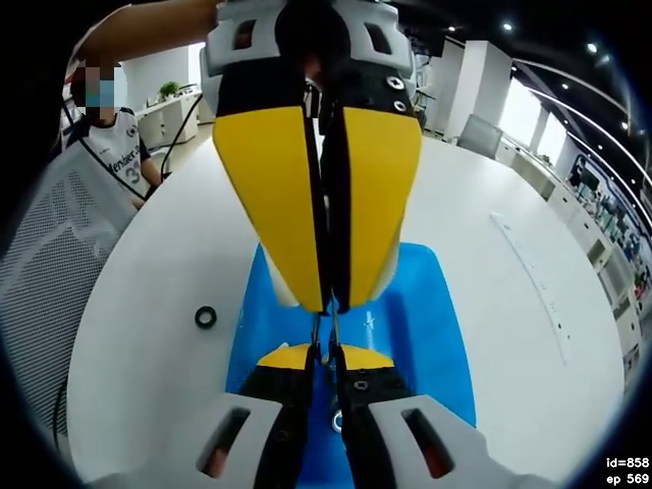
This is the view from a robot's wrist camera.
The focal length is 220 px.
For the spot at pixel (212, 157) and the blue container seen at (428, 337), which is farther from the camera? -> the spot at pixel (212, 157)
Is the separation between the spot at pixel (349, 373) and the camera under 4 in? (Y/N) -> Y
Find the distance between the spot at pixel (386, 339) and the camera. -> ~6 in
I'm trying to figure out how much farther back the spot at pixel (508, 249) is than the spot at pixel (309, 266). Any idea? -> ~8 in
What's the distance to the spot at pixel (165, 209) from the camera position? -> ~9 in
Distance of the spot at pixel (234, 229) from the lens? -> ~8 in
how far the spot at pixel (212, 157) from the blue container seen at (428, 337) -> ~17 in
